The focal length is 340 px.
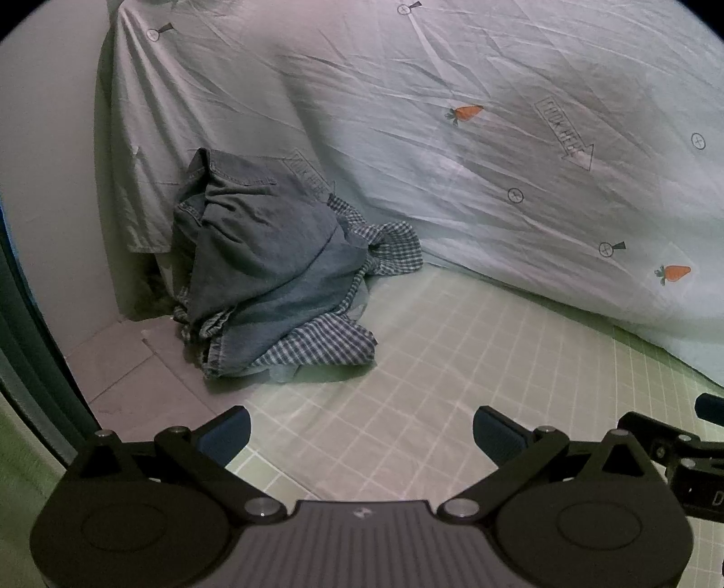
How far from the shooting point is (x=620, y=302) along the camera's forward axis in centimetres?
45.0

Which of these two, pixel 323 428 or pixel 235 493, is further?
pixel 323 428

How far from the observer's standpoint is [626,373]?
42.0cm

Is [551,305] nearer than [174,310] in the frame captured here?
No

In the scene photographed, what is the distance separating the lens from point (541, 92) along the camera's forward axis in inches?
15.08

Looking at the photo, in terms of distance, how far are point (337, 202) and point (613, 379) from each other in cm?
60.1

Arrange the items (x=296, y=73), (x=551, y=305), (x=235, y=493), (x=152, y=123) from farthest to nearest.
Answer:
1. (x=551, y=305)
2. (x=296, y=73)
3. (x=152, y=123)
4. (x=235, y=493)

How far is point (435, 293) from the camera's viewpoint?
0.574 metres

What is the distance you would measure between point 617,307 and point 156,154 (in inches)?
30.83

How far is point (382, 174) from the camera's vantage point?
1.926 feet

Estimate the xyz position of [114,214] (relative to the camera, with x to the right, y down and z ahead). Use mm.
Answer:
(-388, -182, 396)

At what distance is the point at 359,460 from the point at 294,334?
0.170m

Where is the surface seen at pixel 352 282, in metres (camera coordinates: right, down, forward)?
(-0.014, -0.072, 0.497)

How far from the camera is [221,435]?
4.12 inches

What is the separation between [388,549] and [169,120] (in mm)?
555

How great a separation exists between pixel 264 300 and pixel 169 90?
368 millimetres

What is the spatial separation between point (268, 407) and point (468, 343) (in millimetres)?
292

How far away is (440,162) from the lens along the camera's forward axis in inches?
21.09

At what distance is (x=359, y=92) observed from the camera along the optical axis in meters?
0.502

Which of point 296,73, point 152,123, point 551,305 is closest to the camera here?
point 152,123

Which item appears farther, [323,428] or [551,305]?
[551,305]

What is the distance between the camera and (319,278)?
429mm

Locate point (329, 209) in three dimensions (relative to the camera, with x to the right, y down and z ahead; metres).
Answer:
(-0.051, -0.187, 0.494)
